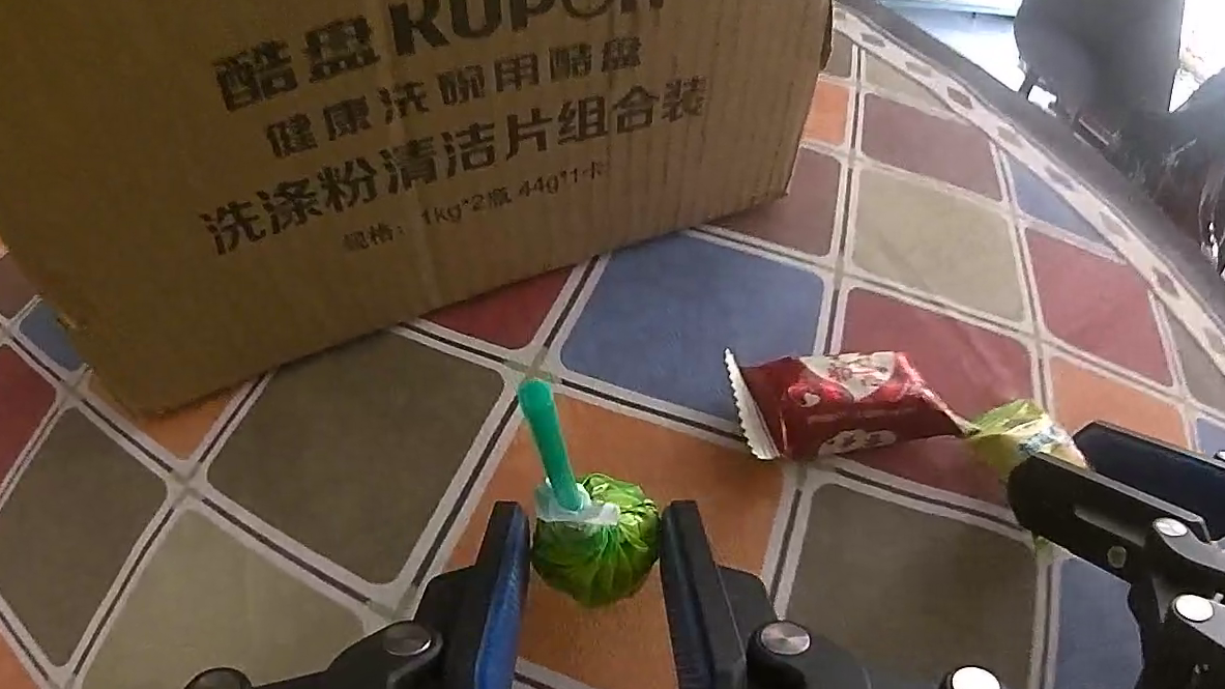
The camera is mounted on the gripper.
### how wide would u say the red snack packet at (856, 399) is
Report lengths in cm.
Approx. 2.4 cm

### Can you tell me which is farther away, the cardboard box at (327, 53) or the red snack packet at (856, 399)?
The red snack packet

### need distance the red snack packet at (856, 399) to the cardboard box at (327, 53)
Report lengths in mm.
Approx. 140 mm

